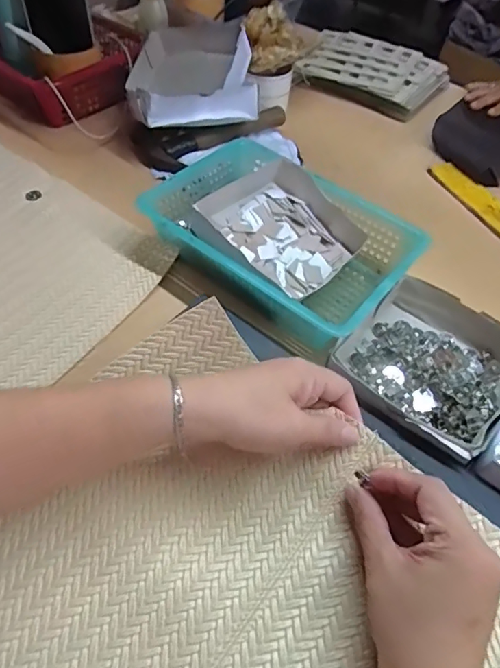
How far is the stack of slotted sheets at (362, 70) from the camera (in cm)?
76.7
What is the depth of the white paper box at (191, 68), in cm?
61.3
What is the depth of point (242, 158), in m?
0.468
